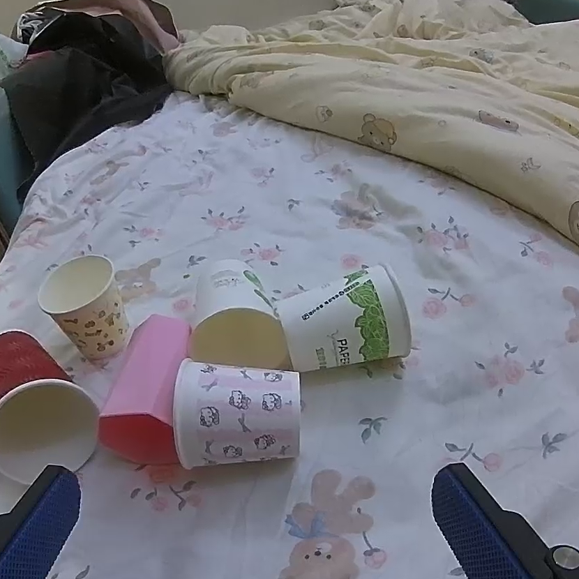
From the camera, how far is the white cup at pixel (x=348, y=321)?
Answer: Approx. 27.5 cm
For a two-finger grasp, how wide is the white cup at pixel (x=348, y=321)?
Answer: Approx. 5.7 cm
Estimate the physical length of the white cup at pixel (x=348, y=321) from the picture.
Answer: Approx. 8.1 cm
